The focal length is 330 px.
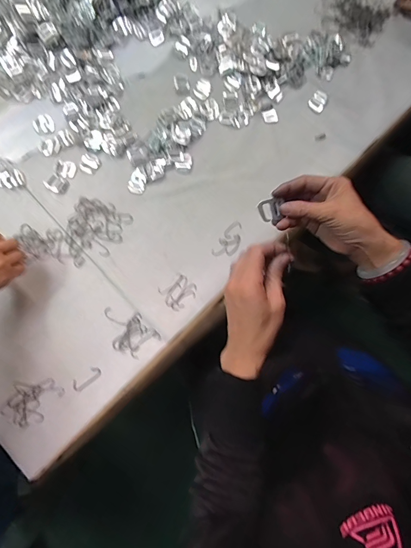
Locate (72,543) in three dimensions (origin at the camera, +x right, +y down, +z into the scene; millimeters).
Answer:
(-479, 970, 1174)

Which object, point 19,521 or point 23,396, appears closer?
point 23,396

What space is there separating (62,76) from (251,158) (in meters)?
0.37

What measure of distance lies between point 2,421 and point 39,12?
681 mm

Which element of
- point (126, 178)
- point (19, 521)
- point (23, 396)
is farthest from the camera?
point (19, 521)

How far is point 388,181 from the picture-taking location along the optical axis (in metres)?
0.67

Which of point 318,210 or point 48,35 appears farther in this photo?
point 48,35

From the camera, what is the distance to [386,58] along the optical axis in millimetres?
619

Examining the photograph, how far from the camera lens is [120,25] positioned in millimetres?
613

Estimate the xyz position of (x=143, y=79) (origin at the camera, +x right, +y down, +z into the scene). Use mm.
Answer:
(-113, -353, 591)

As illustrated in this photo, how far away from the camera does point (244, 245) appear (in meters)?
0.51

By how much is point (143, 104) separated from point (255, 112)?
19.9 centimetres

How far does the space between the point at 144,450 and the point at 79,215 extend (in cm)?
98.6

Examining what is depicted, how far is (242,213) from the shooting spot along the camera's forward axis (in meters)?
0.54

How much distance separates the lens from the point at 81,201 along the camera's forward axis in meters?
0.53

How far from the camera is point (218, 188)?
55.1cm

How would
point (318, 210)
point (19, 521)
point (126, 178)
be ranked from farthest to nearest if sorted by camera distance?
point (19, 521) > point (126, 178) > point (318, 210)

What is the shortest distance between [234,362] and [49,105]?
1.813 ft

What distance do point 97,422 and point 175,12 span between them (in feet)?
2.39

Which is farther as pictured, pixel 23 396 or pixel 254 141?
pixel 254 141

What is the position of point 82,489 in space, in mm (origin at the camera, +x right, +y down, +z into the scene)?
(-436, 765, 1159)

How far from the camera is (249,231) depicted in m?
0.52

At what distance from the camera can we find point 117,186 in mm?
538
